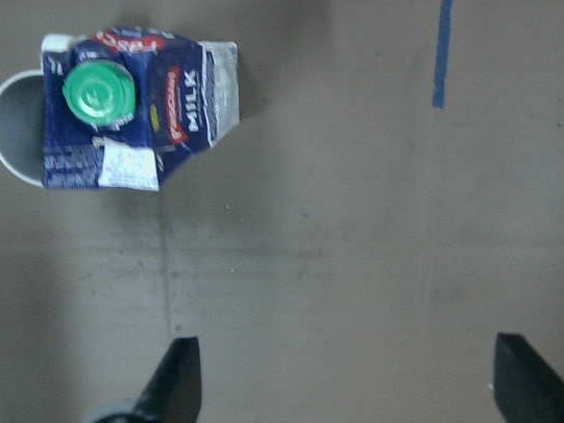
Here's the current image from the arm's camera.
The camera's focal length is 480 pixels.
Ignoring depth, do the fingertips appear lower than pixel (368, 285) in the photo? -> Yes
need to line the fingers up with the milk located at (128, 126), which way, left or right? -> Left
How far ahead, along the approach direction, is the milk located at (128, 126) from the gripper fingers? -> 3 inches
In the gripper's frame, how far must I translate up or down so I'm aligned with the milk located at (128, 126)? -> Up: 3 inches
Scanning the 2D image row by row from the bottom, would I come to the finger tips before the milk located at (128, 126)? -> Yes
